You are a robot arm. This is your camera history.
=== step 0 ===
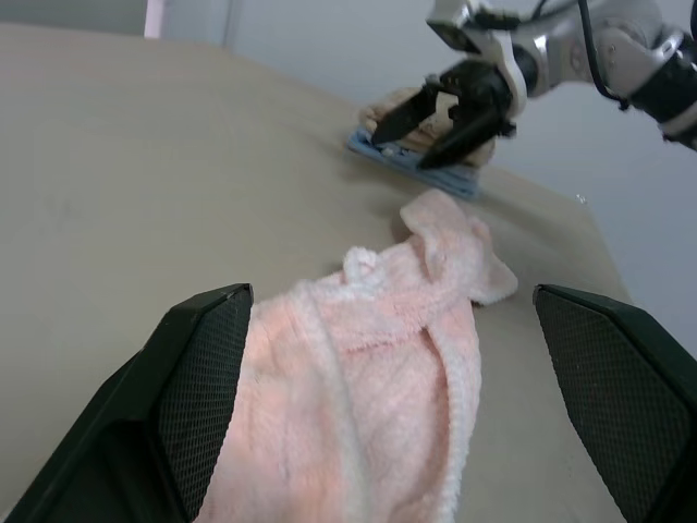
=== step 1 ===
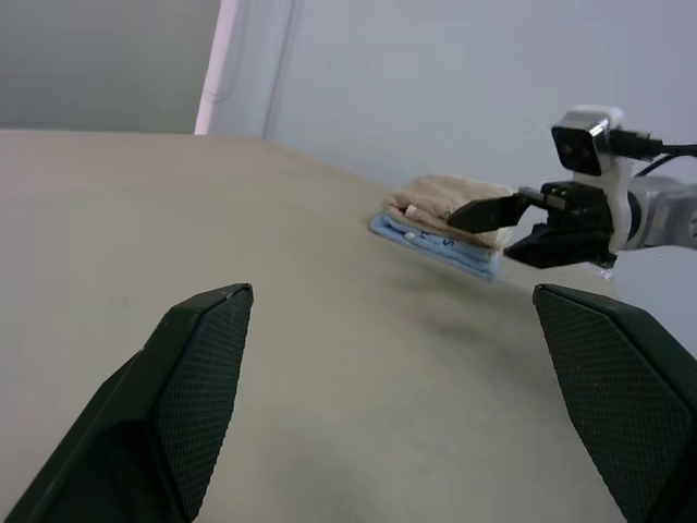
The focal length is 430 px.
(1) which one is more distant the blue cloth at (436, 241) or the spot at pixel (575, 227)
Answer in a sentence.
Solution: Comparing the spot at pixel (575, 227) and the blue cloth at (436, 241), the more distant object is the blue cloth at (436, 241).
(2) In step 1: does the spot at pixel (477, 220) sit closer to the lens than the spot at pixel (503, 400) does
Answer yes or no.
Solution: No.
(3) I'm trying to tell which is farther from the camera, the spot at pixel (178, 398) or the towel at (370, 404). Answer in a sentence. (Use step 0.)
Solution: Of the pair the spot at pixel (178, 398) and the towel at (370, 404), the one farther out is the towel at (370, 404).
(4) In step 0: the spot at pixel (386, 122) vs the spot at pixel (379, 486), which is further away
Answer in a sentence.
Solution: Of the spot at pixel (386, 122) and the spot at pixel (379, 486), the more distant from the viewpoint is the spot at pixel (386, 122).
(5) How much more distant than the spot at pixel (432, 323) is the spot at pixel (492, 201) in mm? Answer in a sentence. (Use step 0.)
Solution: Along the optical axis, the spot at pixel (492, 201) is offset behind the spot at pixel (432, 323) by 293 millimeters.
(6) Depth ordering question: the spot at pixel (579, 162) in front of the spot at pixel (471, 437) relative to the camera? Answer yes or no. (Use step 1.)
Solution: No.
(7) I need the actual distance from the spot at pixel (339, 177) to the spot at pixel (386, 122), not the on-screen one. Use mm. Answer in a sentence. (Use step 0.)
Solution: As the crow flies, the spot at pixel (339, 177) to the spot at pixel (386, 122) is 71 millimeters.
